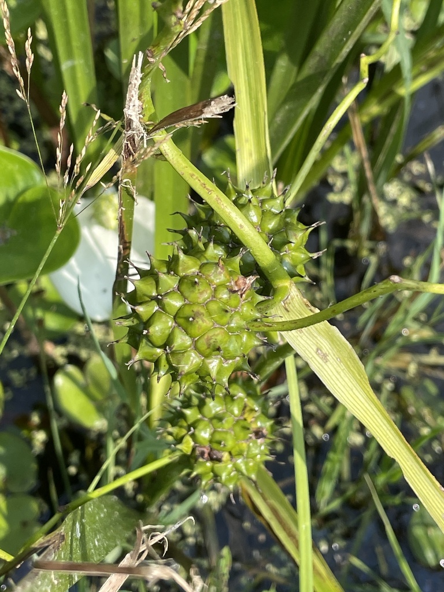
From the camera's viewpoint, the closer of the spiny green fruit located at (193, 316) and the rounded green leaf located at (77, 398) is the spiny green fruit.
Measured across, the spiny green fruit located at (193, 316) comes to twenty-two millimetres.
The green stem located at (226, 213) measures three millimetres across.
